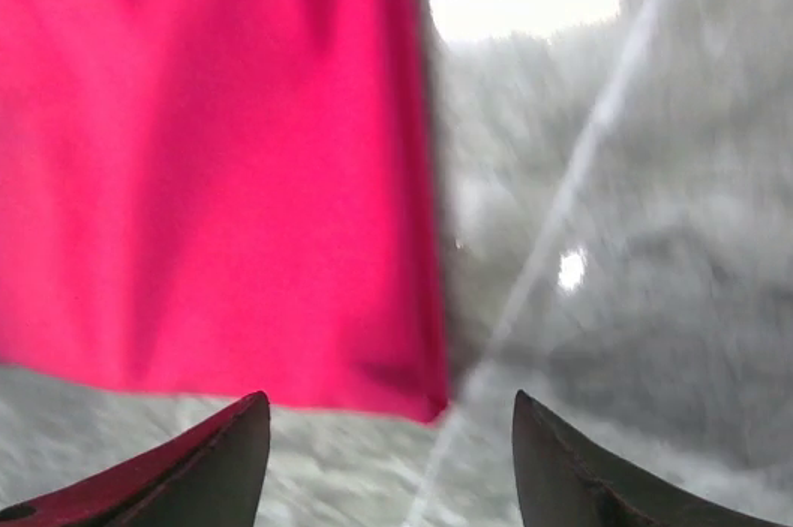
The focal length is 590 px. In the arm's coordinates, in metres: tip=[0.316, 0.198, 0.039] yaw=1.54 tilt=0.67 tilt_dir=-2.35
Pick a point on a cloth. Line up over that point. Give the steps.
Cloth: pixel (176, 169)
Going straight down, the gripper lands at: (415, 385)
Offset right in the picture ≈ -0.074 m
Offset up in the picture ≈ 0.053 m
Picture right, in the arm's axes = (cos(yaw), sin(yaw)) = (cos(1.54), sin(1.54)) = (0.031, 1.000)
Picture up, in the arm's axes = (-sin(yaw), cos(yaw)) = (-1.000, 0.031)
Move = offset right * picture right + offset up * picture up = -0.074 * (0.031, 1.000) + 0.053 * (-1.000, 0.031) = (-0.055, -0.072) m
Goal = tip + move = (0.316, 0.198) + (-0.055, -0.072) = (0.261, 0.126) m
Length of the move = sqrt((-0.055)^2 + (-0.072)^2) = 0.091 m
Lined up before moving (within 0.02 m)? 0.091 >= 0.02, so no
